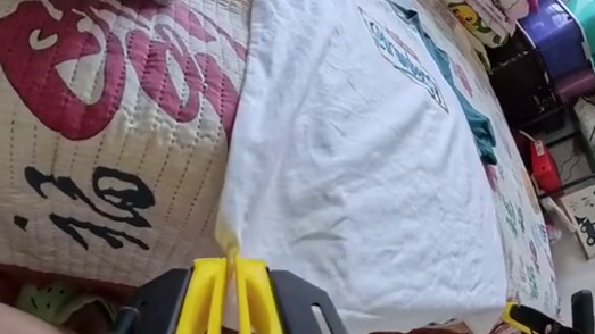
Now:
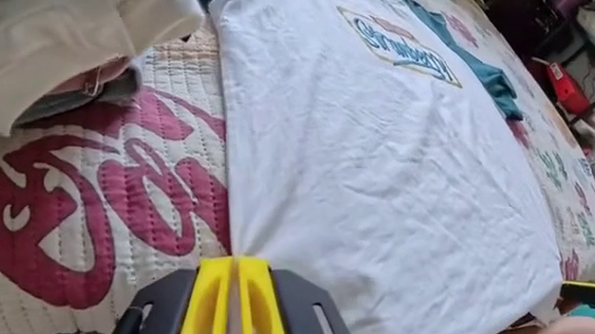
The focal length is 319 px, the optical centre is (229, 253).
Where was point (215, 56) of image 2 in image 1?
[247, 3]
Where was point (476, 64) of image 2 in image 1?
[466, 105]
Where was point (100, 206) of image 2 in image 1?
[121, 57]
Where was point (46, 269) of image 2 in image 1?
[53, 88]
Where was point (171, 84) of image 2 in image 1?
[202, 7]
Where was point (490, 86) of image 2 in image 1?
[474, 126]
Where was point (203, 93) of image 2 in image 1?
[228, 23]
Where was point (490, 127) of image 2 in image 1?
[465, 151]
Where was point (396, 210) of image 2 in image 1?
[369, 161]
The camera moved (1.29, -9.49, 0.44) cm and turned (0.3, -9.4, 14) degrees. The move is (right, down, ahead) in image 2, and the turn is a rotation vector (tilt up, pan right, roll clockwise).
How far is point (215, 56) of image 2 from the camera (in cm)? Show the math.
Match in image 1: (247, 3)
Lens distortion: too large to triangulate
Depth ≈ 33.8 cm
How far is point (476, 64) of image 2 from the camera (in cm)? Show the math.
Match in image 1: (466, 105)
Lens distortion: too large to triangulate
Depth ≈ 58.0 cm
